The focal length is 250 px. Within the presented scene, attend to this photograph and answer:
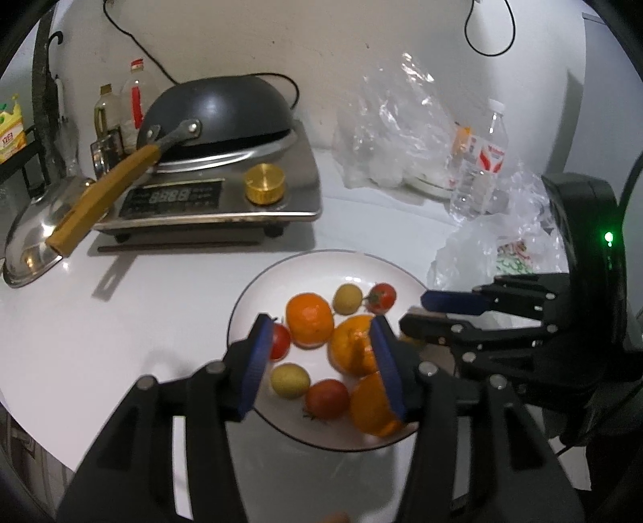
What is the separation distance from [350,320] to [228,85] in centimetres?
36.9

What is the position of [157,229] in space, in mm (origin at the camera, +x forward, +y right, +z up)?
(242, -189, 36)

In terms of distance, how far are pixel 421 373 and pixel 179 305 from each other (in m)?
0.220

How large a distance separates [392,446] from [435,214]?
1.211 feet

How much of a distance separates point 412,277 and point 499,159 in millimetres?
273

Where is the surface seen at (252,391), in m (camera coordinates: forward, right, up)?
(0.076, -0.024, -0.046)

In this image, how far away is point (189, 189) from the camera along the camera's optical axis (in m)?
0.232

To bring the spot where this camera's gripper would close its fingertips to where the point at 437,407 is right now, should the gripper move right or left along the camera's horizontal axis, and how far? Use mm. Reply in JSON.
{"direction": "right", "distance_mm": 35}

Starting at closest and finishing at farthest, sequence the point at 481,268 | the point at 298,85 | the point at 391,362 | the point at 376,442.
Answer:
the point at 391,362 → the point at 376,442 → the point at 481,268 → the point at 298,85

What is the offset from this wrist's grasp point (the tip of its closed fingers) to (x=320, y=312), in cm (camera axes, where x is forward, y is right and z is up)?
(3.9, 0.1, -0.2)

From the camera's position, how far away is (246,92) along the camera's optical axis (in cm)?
30.7

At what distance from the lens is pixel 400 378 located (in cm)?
7.4

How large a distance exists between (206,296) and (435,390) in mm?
217

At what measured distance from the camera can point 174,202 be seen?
220mm

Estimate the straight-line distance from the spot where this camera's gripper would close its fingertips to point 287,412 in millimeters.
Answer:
69

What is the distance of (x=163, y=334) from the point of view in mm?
184

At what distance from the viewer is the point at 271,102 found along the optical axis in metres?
0.345

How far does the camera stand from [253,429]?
0.139 m

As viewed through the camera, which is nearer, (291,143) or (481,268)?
(481,268)

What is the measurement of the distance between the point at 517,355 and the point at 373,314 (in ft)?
0.450

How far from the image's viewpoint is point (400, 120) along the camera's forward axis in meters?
0.322

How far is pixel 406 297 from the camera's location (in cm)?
21.9

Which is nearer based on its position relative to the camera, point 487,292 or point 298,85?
point 487,292

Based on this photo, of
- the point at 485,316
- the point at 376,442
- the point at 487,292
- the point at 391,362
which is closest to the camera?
the point at 391,362

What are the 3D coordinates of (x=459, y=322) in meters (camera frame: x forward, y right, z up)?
(0.134, 0.089, -0.039)

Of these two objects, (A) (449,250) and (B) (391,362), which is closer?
(B) (391,362)

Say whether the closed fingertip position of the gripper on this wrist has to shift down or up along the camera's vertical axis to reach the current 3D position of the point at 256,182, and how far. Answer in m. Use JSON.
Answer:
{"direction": "up", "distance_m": 0.105}
